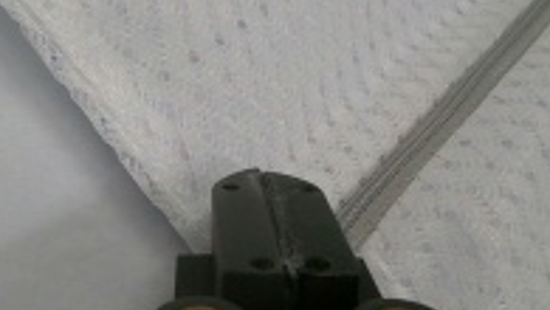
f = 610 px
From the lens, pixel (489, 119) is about 16.1 centimetres away.
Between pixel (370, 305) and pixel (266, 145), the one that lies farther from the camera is pixel (266, 145).
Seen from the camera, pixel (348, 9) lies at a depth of 15.1 centimetres.
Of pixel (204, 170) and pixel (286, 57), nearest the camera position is pixel (204, 170).
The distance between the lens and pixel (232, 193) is 9.6 centimetres.
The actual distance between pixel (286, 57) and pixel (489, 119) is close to 5.8 centimetres.
